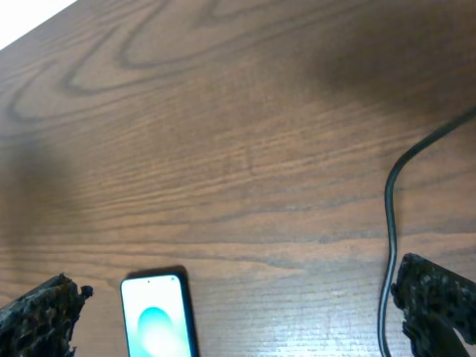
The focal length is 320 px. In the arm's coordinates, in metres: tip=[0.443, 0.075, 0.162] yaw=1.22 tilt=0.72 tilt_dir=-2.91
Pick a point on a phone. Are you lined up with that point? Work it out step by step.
Phone: at (161, 335)
Spot straight below the gripper: (320, 253)
Error right in the picture ≈ -0.144 m
Error up in the picture ≈ -0.080 m
Picture right, in the arm's axes = (cos(yaw), sin(yaw)) = (cos(1.22), sin(1.22)) = (0.344, 0.939)
Picture up, in the arm's axes = (-sin(yaw), cos(yaw)) = (-0.939, 0.344)
Move = error right × picture right + error up × picture up = -0.144 × (0.344, 0.939) + (-0.080) × (-0.939, 0.344) = (0.026, -0.163) m
Goal = tip + move = (0.443, 0.075) + (0.026, -0.163) = (0.469, -0.088) m
Length of the move = √(0.026² + (-0.163)²) = 0.165 m
Lined up (within 0.02 m)? 0.165 ≥ 0.02, so no
